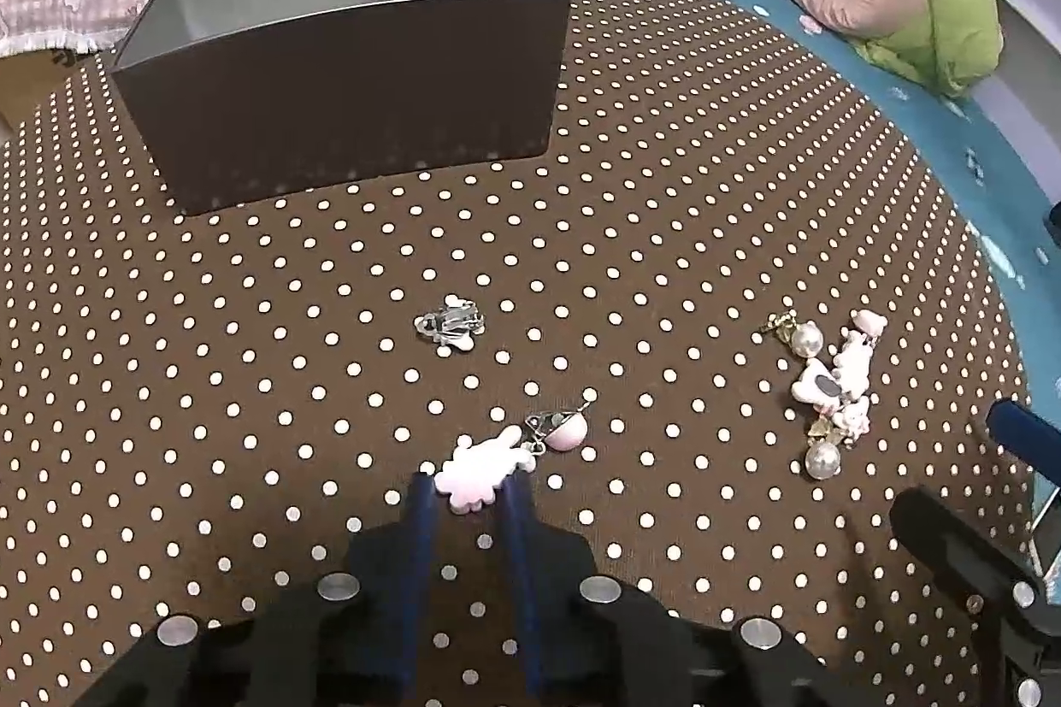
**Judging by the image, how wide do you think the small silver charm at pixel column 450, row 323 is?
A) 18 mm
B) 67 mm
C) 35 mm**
A)

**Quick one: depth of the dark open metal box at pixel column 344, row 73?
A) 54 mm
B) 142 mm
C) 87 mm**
B)

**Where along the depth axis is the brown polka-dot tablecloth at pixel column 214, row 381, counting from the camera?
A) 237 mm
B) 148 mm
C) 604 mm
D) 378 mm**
B)

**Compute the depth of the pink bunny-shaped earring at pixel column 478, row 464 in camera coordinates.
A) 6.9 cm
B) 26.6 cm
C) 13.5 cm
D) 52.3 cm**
C)

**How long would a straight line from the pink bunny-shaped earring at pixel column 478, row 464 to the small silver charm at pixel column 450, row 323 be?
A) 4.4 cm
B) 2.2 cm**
A)

